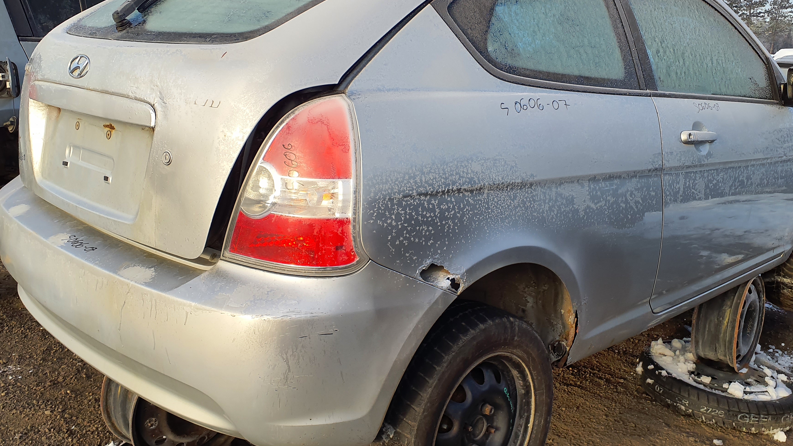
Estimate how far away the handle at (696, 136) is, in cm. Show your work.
Edge pixels: (680, 137), (717, 137)
Real span ≈ 11.5 cm
Apparent span = 717 - 680 = 37 px
Focal length ≈ 700 px
Depth = focal length × real span / apparent span = 700 × 11.5 / 37 = 217.6 cm
